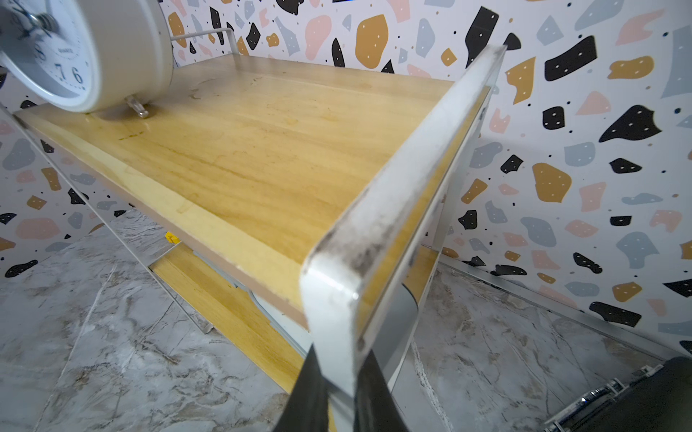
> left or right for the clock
Left.
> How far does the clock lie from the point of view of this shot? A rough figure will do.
Maybe 0.12 m.
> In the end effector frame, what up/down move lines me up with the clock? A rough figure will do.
Move 0.10 m up.
